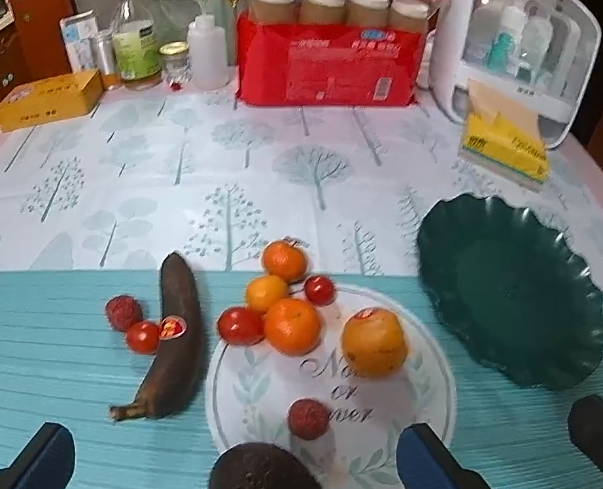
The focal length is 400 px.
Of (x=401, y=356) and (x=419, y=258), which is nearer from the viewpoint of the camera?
(x=401, y=356)

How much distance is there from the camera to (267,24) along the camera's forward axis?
47.0 centimetres

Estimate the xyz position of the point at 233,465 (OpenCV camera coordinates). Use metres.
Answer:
(-0.036, 0.125, 0.201)

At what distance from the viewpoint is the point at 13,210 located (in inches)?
15.97

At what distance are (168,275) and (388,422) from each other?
209 millimetres

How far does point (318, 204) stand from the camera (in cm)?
43.9

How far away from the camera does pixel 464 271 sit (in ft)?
1.26

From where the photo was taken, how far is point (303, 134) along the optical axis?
54.0 centimetres

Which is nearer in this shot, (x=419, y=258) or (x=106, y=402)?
(x=106, y=402)

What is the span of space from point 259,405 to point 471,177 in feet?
1.36

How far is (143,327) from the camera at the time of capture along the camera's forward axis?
0.29 meters

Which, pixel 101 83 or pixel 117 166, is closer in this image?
pixel 117 166

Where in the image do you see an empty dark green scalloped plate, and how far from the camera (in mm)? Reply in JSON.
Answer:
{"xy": [513, 292], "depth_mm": 375}

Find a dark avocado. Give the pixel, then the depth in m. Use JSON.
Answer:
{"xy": [264, 488], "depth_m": 0.192}

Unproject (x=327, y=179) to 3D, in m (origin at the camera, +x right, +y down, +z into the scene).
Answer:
(0.032, -0.077, 0.473)

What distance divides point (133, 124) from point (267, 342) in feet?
1.34

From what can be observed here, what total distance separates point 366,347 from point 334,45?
421 millimetres

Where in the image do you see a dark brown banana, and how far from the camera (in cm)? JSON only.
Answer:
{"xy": [176, 341], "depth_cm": 27.5}

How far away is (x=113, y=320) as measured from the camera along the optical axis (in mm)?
295

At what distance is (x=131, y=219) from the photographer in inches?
15.81
